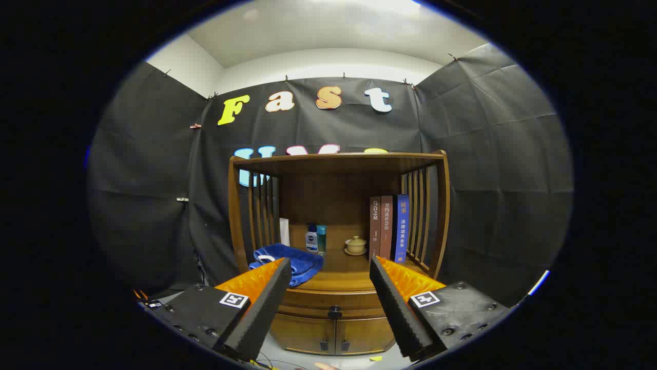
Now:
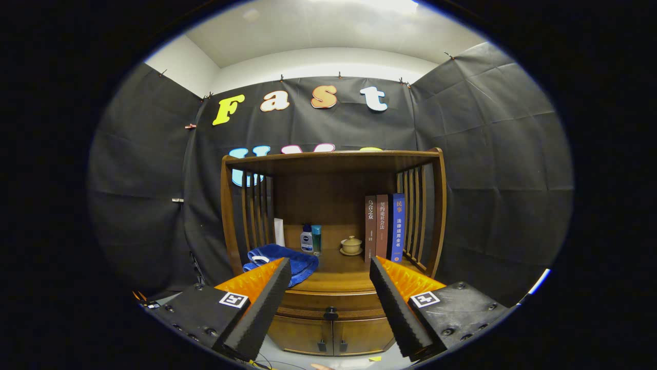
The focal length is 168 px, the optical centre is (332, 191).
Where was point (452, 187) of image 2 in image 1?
[456, 188]
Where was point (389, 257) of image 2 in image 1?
[393, 257]
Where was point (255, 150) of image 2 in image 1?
[261, 150]
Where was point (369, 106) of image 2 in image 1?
[374, 107]
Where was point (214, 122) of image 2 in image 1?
[219, 122]
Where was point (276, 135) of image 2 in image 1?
[281, 136]
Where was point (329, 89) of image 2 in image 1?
[334, 90]
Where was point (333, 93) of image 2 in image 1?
[338, 94]
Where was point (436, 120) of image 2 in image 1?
[440, 121]
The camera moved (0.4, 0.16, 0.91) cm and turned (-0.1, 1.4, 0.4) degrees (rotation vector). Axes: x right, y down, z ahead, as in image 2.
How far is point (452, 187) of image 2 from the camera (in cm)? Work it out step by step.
Same point in image 1: (456, 188)
Lens distortion: too large to triangulate
Depth ≈ 82.4 cm
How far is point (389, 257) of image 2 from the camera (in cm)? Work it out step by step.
Same point in image 1: (393, 257)
Lens distortion: too large to triangulate
Depth ≈ 52.1 cm
